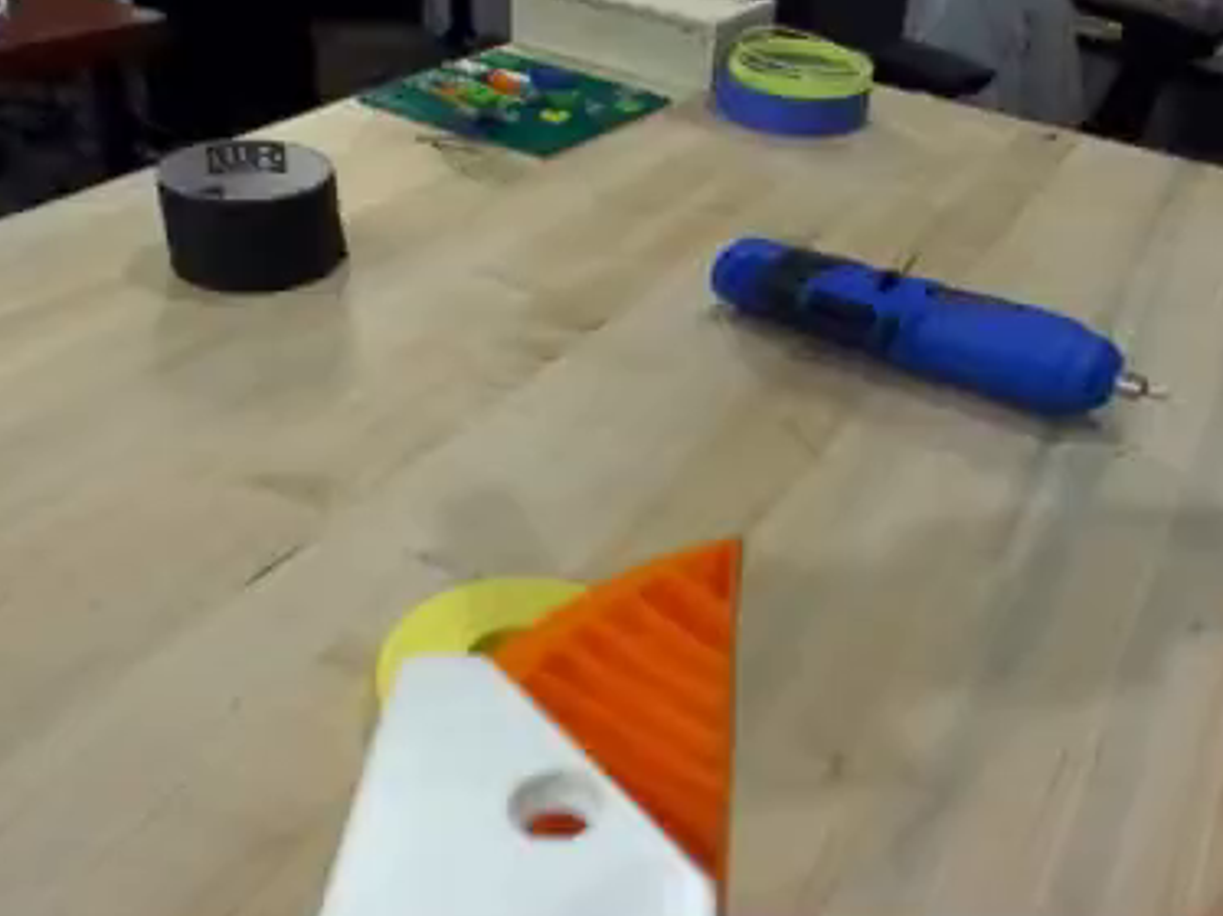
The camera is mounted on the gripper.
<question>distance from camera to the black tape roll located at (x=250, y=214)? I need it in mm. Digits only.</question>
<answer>563</answer>
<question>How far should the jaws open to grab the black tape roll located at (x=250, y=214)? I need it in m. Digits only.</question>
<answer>0.082</answer>
